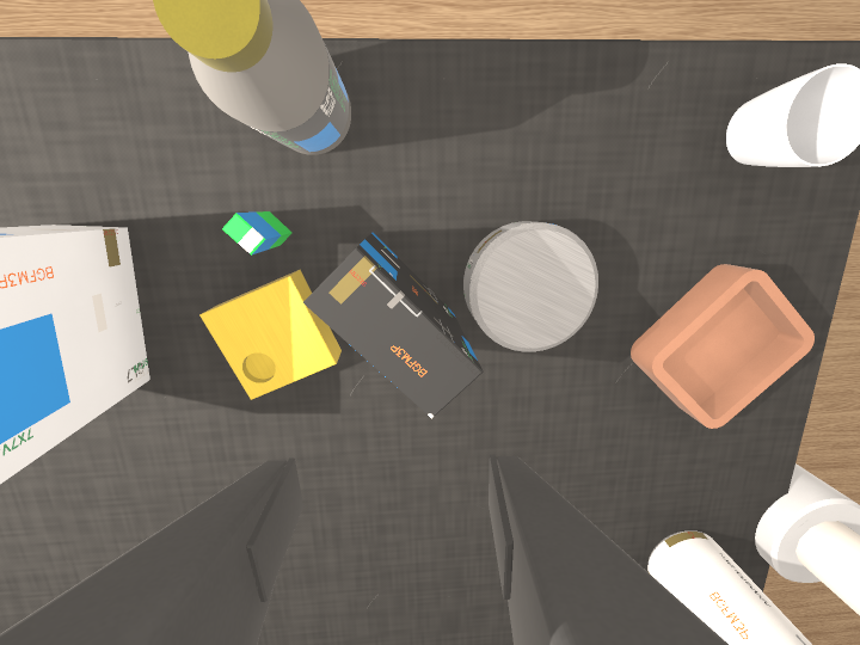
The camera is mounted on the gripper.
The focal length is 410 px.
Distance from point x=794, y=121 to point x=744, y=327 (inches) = 5.6
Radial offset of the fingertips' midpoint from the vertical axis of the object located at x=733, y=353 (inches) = 9.5
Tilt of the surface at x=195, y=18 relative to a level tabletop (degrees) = 0
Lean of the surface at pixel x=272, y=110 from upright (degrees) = 24
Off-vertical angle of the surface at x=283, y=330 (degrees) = 90
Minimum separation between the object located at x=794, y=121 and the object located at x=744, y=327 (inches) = 2.5
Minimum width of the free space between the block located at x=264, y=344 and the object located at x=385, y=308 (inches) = 1.0
